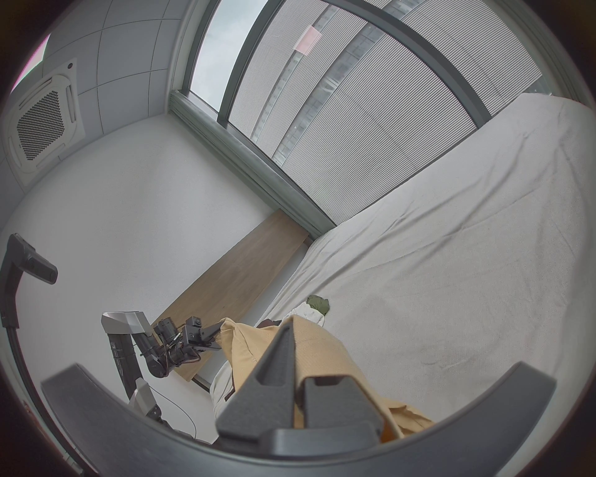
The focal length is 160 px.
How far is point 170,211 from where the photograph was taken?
1.050 meters

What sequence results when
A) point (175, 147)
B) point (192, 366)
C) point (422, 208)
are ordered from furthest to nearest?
point (175, 147) → point (192, 366) → point (422, 208)

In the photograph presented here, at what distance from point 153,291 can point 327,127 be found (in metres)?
1.633

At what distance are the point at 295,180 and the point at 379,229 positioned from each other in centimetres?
99.6

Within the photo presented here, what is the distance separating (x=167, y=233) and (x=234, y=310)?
750mm

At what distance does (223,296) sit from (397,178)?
1.417 metres

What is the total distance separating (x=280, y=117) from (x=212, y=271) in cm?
130.3

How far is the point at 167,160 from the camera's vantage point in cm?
116.7

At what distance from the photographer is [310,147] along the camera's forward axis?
1167mm

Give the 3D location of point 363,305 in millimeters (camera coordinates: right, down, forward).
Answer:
(186, 186, 417)

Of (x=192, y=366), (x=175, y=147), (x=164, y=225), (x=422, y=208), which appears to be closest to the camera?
(x=422, y=208)

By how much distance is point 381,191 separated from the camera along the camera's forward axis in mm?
1065

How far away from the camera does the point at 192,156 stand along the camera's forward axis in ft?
4.358

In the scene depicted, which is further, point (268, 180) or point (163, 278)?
point (268, 180)

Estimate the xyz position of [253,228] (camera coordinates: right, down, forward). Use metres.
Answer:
(-0.388, -0.100, 1.382)

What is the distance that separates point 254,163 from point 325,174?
2.089 feet

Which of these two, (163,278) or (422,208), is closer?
(422,208)

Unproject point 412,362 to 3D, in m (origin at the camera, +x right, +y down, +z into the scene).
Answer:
(0.192, 0.204, 0.190)

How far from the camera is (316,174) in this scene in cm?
128.4

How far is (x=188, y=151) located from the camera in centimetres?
131.9

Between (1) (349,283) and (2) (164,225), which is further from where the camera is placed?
(2) (164,225)

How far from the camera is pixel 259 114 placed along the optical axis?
3.895 ft

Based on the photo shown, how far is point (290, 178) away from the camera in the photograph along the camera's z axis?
4.751ft
